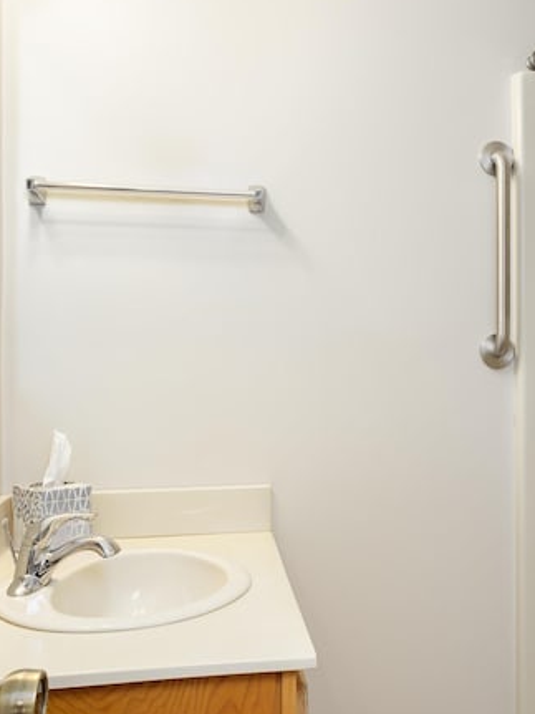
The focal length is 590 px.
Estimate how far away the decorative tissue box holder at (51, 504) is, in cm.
114.5
